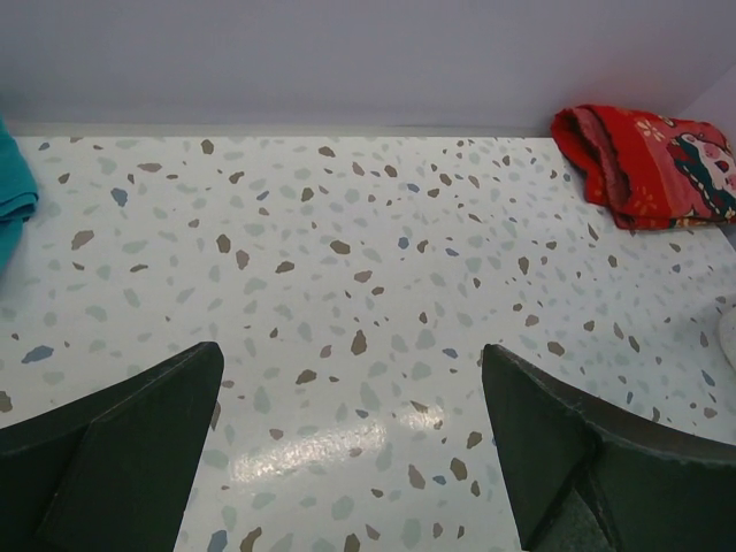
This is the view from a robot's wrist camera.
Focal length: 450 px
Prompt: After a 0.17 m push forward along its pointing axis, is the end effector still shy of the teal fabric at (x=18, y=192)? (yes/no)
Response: yes

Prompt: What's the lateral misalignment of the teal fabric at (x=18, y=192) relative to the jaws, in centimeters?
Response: left: 28.0 cm

